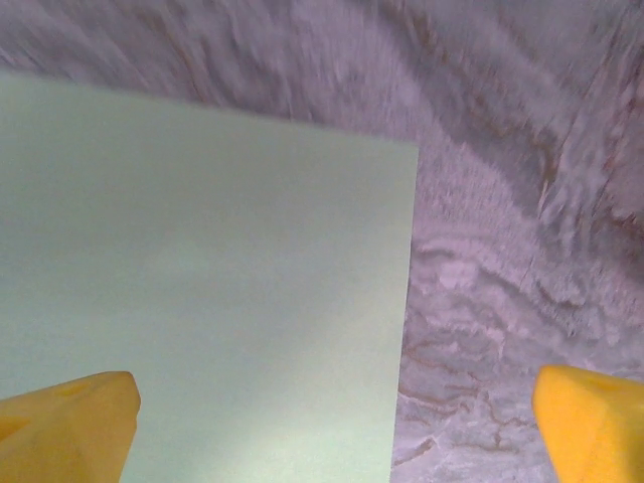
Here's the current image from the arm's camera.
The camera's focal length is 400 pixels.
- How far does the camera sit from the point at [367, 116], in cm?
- 18.2 centimeters.
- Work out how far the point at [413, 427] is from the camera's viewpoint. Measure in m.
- 0.197 meters.
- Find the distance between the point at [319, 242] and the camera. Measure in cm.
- 17.6 centimeters.
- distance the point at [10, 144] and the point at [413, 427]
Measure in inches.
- 8.2 inches.
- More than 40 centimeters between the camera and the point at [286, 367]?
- No.
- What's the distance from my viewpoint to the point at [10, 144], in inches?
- 5.4 inches.
